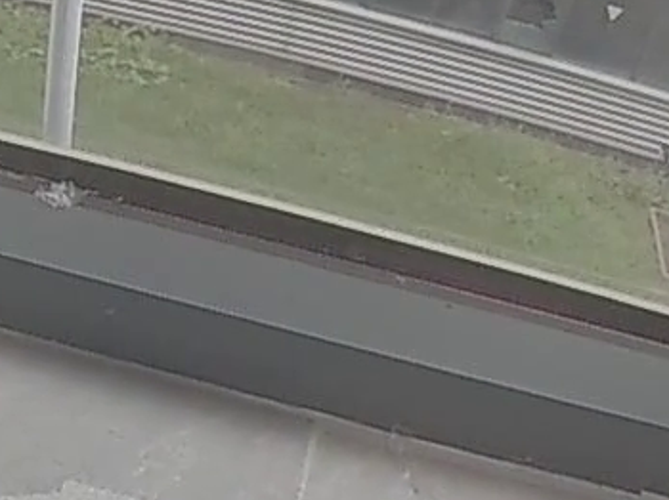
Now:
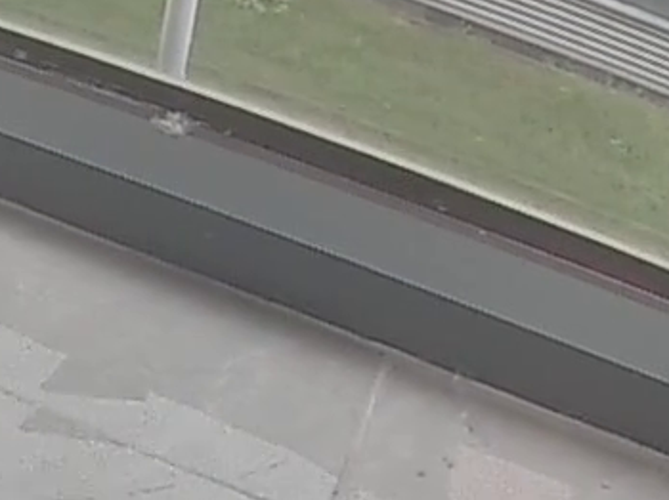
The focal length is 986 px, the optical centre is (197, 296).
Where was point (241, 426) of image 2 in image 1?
out of view
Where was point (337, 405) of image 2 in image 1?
[267, 490]
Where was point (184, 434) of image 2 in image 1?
out of view
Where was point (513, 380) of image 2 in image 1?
[450, 443]
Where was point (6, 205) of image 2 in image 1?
out of view
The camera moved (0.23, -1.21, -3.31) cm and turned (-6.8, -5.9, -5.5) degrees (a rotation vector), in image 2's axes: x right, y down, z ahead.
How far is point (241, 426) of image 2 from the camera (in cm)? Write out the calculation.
In image 1: out of view, so can't triangulate
Estimated depth ~ 43.3 cm
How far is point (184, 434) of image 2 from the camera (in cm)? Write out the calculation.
In image 1: out of view, so can't triangulate
Estimated depth ~ 42.8 cm
